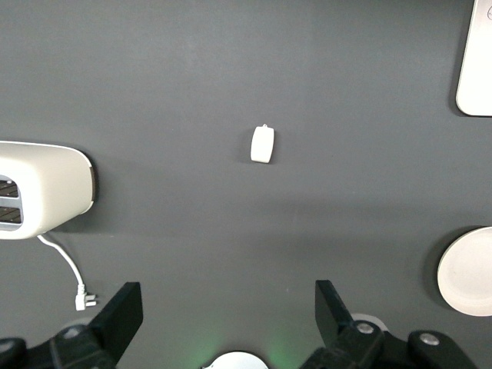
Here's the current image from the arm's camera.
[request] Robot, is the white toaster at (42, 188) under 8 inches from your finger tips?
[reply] no
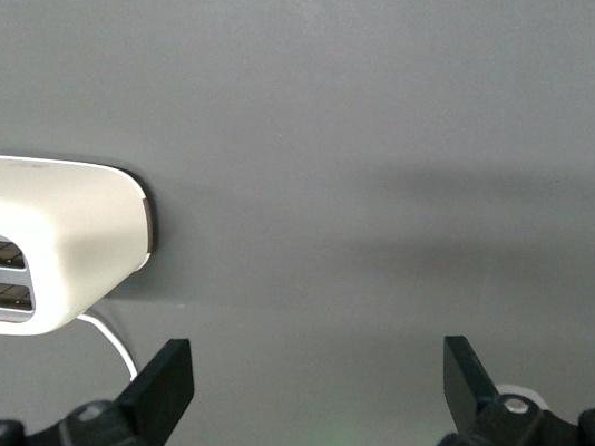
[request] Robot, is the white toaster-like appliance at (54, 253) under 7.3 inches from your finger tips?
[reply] no
